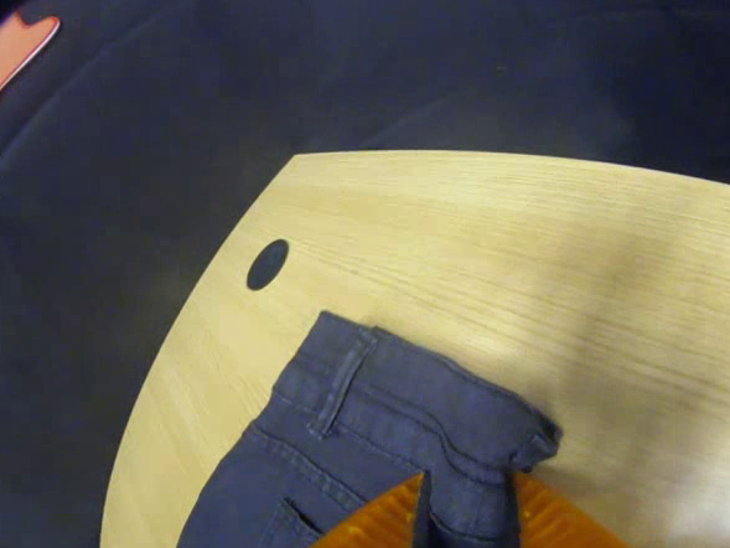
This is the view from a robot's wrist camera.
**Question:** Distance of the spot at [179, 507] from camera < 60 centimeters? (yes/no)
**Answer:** yes

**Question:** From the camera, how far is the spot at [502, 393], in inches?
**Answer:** ~5.9 inches

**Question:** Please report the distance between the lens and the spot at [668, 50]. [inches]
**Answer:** ~13.8 inches

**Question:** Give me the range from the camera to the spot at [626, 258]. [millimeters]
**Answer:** ~159 millimeters

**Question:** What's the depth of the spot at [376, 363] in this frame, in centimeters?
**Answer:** ~19.7 centimeters

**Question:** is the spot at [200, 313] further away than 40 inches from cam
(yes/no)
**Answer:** no

